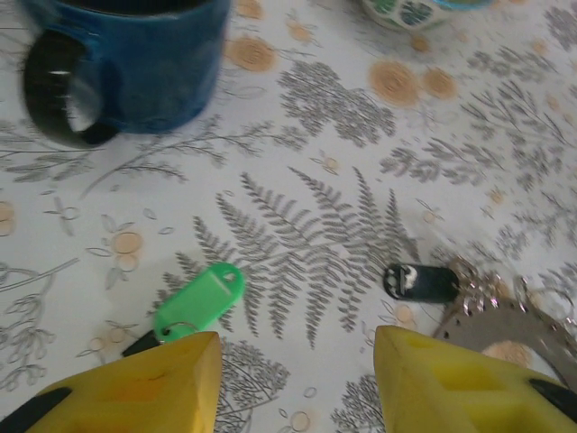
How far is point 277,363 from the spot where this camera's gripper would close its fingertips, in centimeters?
9.0

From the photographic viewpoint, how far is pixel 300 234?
20.0 centimetres

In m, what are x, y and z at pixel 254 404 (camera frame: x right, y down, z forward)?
(-0.018, 0.089, 0.166)

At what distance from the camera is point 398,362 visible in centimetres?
7.2

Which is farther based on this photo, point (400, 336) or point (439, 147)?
point (439, 147)

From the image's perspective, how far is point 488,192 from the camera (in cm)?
25.1

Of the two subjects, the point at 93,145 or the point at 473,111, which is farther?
the point at 473,111

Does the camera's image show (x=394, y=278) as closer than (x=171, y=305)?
No

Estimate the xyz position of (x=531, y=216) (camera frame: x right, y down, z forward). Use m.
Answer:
(0.176, 0.000, 0.255)

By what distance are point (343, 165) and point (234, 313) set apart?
112 millimetres

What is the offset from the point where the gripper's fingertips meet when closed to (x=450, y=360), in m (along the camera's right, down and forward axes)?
(0.031, -0.005, -0.023)

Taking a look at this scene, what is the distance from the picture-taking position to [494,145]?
26.8 cm

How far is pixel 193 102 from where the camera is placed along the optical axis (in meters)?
0.182

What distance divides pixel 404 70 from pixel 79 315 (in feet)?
0.864

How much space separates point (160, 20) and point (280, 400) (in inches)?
6.65

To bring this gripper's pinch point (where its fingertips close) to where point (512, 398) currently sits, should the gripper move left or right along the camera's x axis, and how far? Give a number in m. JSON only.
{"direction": "right", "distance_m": 0.035}

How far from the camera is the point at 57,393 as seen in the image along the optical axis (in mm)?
64

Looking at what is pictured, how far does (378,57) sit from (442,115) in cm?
6.5

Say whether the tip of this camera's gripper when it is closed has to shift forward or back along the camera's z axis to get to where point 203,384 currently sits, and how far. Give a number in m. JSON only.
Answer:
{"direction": "back", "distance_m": 0.018}

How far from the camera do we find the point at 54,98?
11.3 centimetres

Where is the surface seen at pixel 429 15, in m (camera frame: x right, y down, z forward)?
(0.093, -0.135, 0.233)

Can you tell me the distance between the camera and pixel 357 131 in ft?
0.772

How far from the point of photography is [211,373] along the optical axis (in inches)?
3.26

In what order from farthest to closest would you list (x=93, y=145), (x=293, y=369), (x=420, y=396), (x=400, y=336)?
(x=293, y=369) > (x=93, y=145) > (x=400, y=336) > (x=420, y=396)

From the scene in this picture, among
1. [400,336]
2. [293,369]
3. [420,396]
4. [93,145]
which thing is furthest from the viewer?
[293,369]

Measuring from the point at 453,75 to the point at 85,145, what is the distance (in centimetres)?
26.9

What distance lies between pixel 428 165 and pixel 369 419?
16.3cm
